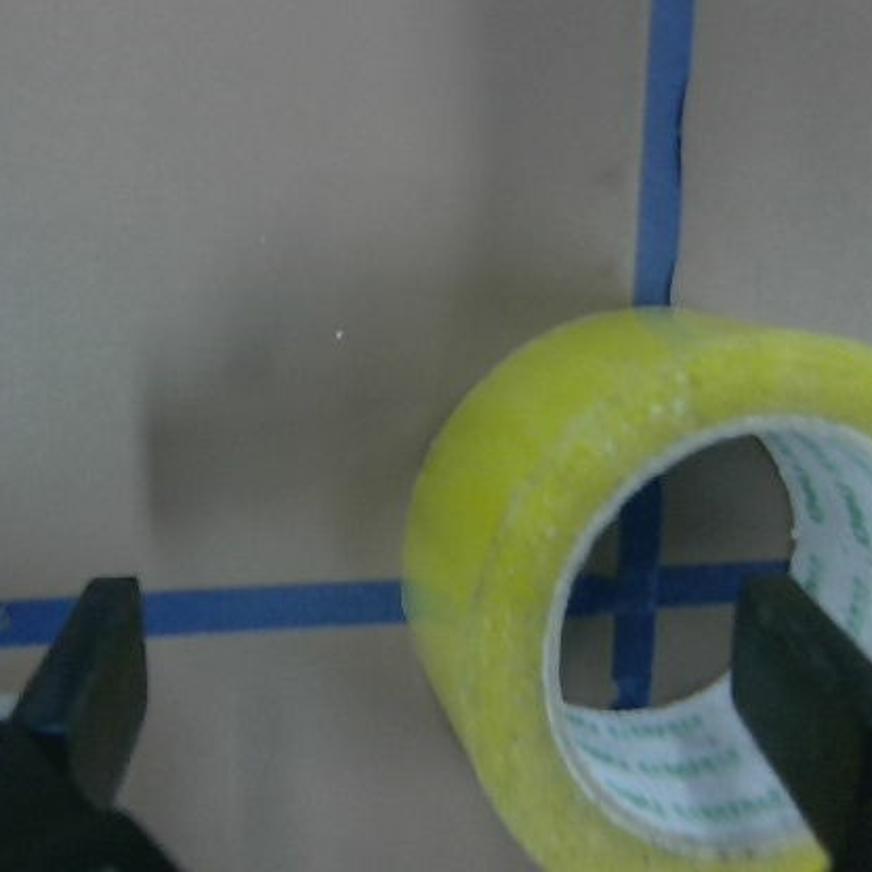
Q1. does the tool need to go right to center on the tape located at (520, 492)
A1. Yes

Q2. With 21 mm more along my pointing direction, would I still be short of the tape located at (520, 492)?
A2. No

